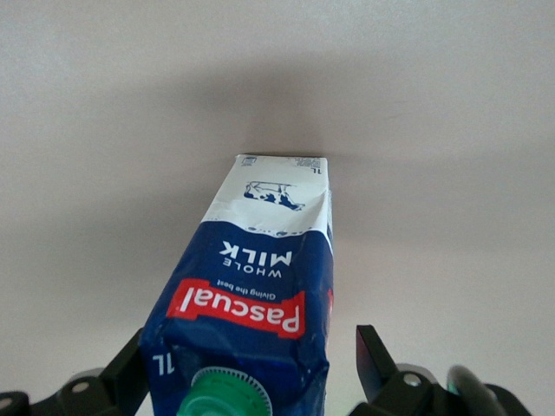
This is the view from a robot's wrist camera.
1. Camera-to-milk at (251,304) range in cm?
approx. 13.1 centimeters
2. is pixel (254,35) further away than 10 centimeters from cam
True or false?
true
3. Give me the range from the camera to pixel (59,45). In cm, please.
approx. 25.3 centimeters
